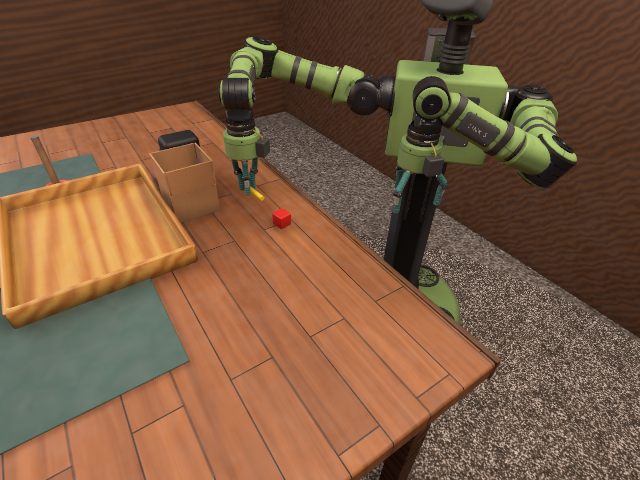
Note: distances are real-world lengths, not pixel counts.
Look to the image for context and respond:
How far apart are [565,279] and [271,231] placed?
1684 mm

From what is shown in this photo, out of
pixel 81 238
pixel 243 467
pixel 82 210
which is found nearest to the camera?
pixel 243 467

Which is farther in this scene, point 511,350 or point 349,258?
point 511,350

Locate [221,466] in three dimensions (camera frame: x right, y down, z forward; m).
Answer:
(-0.157, 0.362, 0.613)

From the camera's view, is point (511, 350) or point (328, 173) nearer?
point (511, 350)

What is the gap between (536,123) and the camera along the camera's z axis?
33.44 inches

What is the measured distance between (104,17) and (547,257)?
317.6 centimetres

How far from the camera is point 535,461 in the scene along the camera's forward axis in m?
1.356

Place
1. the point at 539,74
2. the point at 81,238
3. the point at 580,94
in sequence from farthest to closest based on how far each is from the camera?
the point at 539,74
the point at 580,94
the point at 81,238

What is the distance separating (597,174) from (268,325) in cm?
165.7

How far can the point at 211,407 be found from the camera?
68.7cm

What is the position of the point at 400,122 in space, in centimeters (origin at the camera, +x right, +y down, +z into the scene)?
(21.7, -31.6, 103.4)

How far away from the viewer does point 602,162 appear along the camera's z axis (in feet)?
5.443

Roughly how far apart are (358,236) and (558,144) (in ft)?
5.261

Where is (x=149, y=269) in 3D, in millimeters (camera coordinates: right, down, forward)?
(-404, 70, 909)

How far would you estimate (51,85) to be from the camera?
2.658 metres

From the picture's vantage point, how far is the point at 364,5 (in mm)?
2482

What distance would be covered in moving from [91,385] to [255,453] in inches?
13.23

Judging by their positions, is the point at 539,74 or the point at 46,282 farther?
the point at 539,74

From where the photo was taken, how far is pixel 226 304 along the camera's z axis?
87.3cm

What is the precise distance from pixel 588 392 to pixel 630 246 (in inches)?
25.98

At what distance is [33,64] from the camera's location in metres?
2.543

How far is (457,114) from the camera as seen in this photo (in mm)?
696
